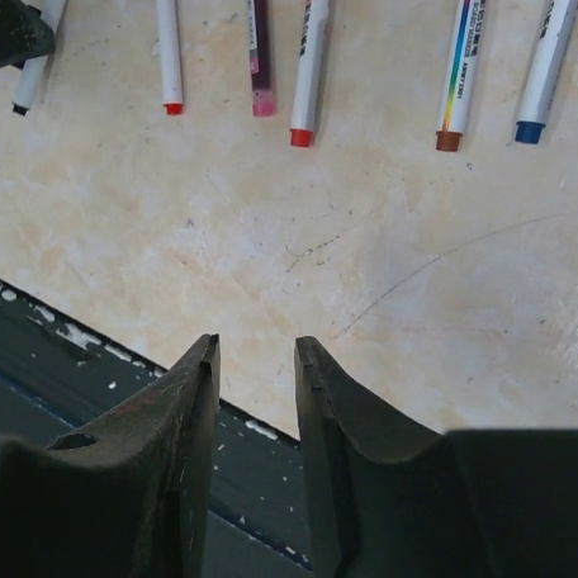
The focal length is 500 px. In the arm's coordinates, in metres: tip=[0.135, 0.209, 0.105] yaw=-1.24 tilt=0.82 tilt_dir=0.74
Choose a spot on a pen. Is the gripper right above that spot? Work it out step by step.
Pen: pixel (468, 32)
Going straight down, the gripper lands at: (342, 295)
Error right in the image ≈ 0.050 m
Error up in the image ≈ 0.109 m
Image right, in the arm's axes = (cos(yaw), sin(yaw)) = (cos(-1.24), sin(-1.24)) = (0.325, -0.946)
Image up, in the arm's axes = (-sin(yaw), cos(yaw)) = (0.946, 0.325)
Move = error right · image right + error up · image up = 0.050 · (0.325, -0.946) + 0.109 · (0.946, 0.325) = (0.119, -0.012) m
Goal = tip + move = (0.135, 0.209) + (0.119, -0.012) = (0.254, 0.197) m
Length of the move = √(0.119² + (-0.012)²) = 0.120 m
Lined up (within 0.02 m)? 0.120 ≥ 0.02, so no
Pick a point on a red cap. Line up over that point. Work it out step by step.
Red cap: pixel (302, 137)
Going straight down, the gripper lands at: (342, 295)
Error right in the image ≈ -0.017 m
Error up in the image ≈ 0.073 m
Image right, in the arm's axes = (cos(yaw), sin(yaw)) = (cos(-1.24), sin(-1.24)) = (0.325, -0.946)
Image up, in the arm's axes = (-sin(yaw), cos(yaw)) = (0.946, 0.325)
Move = error right · image right + error up · image up = -0.017 · (0.325, -0.946) + 0.073 · (0.946, 0.325) = (0.064, 0.040) m
Goal = tip + move = (0.135, 0.209) + (0.064, 0.040) = (0.199, 0.249) m
Length of the move = √(0.064² + 0.040²) = 0.075 m
Lined up before moving (within 0.02 m)? 0.075 ≥ 0.02, so no
